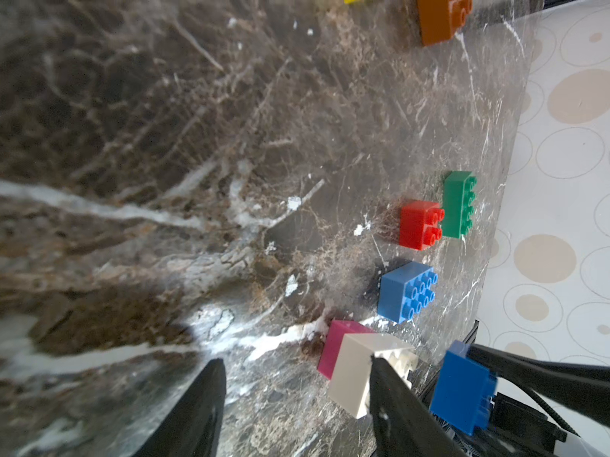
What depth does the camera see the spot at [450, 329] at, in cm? Around 44.8 cm
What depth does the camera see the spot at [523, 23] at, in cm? Around 44.5 cm
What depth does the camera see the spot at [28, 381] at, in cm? Around 6.3 cm
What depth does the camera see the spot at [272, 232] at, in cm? Around 11.5 cm
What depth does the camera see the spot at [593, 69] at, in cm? Around 56.7 cm
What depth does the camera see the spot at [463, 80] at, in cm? Around 27.3 cm
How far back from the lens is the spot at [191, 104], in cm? Around 8.1 cm
